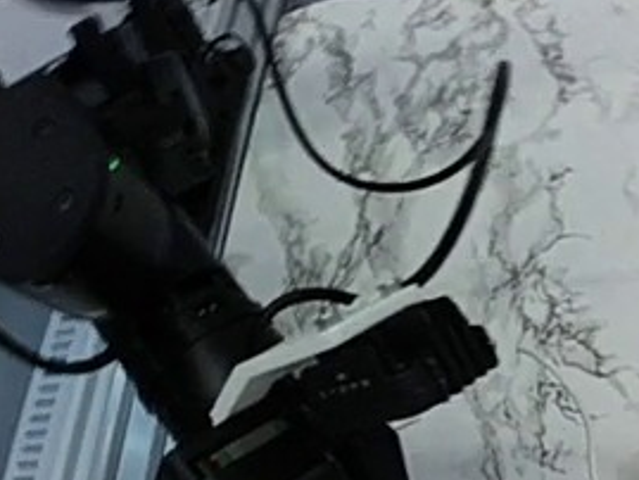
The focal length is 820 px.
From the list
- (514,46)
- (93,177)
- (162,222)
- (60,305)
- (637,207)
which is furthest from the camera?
(514,46)

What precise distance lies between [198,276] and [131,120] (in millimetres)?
69

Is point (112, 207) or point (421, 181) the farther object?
point (421, 181)

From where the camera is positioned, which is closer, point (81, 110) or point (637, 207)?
point (81, 110)

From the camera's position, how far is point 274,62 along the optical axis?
0.651m

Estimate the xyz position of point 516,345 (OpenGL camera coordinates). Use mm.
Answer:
(102, -55, -416)

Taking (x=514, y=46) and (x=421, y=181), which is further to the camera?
(x=514, y=46)

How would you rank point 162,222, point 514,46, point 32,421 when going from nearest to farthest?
point 162,222
point 32,421
point 514,46

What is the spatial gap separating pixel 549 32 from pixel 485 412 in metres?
0.310

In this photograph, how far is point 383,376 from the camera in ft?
0.669

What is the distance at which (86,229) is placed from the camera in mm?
229

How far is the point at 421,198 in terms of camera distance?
50.7cm

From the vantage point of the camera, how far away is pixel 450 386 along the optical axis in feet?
0.672

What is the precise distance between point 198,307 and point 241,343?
0.067 ft

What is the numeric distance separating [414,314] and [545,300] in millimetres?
244

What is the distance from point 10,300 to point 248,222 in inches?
7.69

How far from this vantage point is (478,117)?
538 mm

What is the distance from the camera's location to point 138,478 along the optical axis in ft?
1.452

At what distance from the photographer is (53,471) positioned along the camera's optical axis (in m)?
0.467

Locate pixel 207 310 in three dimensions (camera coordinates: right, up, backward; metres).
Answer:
(-0.040, -0.025, -0.289)

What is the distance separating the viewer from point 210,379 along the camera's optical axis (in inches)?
10.90

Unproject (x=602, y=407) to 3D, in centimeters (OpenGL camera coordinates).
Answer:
(13.6, -8.1, -37.6)

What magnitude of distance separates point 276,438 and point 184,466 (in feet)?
0.100
